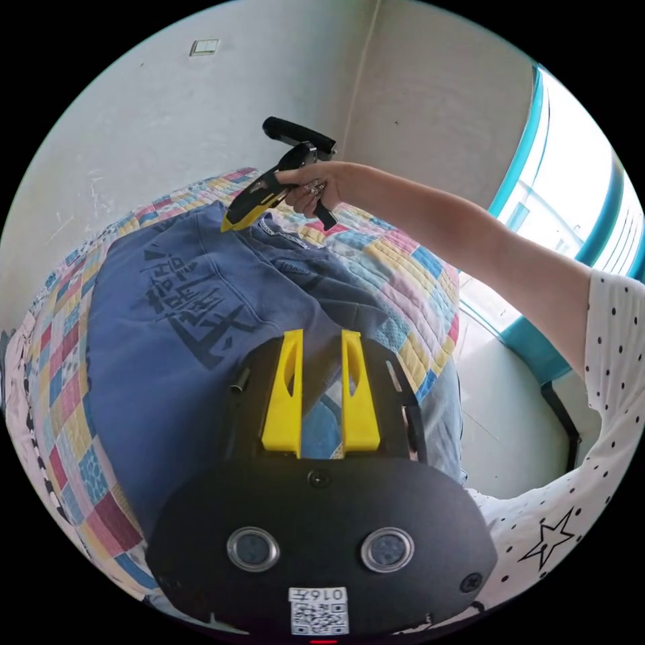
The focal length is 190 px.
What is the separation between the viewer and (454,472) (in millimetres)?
247

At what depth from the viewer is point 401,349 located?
0.801ft

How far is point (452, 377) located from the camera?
32.0cm

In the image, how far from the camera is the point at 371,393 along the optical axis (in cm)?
7.8

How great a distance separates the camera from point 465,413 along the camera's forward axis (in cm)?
82.8

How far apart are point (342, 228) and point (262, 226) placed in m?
0.176

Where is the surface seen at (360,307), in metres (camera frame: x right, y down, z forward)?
(0.041, -0.025, 0.219)

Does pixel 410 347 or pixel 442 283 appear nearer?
pixel 410 347

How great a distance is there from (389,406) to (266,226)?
406mm

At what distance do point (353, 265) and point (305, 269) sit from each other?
8.9cm

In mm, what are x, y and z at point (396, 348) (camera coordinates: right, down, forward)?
(96, 27, 241)

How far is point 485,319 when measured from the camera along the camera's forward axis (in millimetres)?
1303

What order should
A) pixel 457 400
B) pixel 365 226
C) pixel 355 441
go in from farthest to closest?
pixel 365 226 → pixel 457 400 → pixel 355 441

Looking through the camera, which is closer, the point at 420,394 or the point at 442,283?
the point at 420,394

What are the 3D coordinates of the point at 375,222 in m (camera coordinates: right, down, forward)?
(0.128, -0.271, 0.428)

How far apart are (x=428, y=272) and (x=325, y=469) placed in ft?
1.267

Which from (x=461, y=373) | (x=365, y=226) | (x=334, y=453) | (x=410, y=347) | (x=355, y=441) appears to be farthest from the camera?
(x=461, y=373)

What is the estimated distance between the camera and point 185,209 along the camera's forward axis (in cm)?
41.3

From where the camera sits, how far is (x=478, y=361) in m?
1.046

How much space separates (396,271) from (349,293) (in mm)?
132

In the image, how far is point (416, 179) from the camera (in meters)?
0.902

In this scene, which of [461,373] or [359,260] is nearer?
[359,260]

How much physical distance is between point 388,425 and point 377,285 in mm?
249
